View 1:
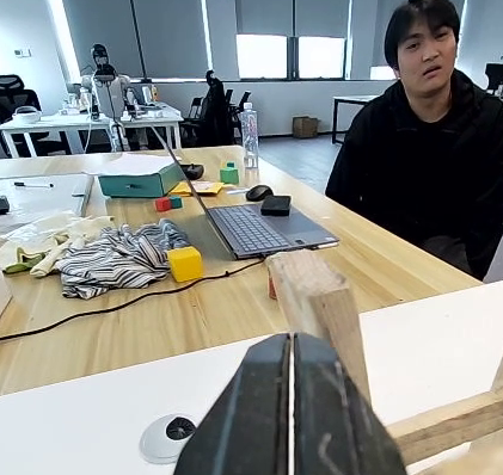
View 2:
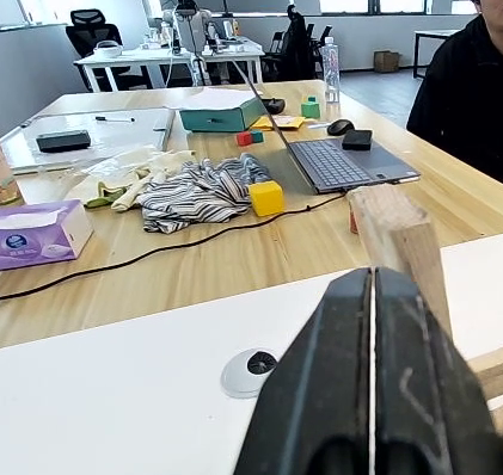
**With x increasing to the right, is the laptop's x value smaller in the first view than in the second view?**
Yes.

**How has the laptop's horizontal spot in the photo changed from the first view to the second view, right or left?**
Right.

